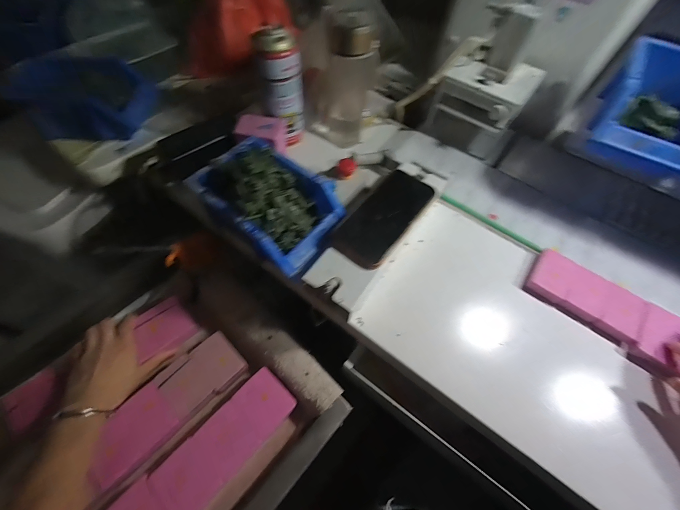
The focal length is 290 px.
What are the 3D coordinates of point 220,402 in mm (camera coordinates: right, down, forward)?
(-165, 204, 403)

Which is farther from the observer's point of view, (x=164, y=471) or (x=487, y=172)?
(x=487, y=172)

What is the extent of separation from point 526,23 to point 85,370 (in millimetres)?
763

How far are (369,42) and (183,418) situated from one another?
57.3cm

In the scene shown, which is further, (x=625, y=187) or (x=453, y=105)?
(x=453, y=105)

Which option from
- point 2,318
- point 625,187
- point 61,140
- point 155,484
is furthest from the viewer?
point 2,318

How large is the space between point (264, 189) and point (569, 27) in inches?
21.18

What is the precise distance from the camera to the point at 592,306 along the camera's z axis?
0.37 meters

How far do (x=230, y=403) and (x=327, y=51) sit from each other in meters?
0.52

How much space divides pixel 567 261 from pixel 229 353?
48.7 cm

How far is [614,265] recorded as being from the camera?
0.41 m

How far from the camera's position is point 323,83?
486mm

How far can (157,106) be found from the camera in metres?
0.54

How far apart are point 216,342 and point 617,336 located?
0.53 metres

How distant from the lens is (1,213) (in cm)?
47.9

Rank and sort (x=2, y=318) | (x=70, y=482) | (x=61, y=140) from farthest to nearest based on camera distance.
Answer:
1. (x=2, y=318)
2. (x=61, y=140)
3. (x=70, y=482)

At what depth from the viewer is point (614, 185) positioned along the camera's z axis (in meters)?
0.43

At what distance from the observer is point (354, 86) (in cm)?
47.1

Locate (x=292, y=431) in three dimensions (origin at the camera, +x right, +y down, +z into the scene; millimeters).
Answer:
(-65, 241, 399)

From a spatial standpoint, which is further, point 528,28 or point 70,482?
point 528,28

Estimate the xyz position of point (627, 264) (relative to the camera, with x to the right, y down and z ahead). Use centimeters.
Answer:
(40.0, 1.3, 40.6)

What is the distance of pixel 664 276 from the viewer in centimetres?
39.1

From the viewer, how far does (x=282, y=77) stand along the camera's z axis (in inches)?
16.59
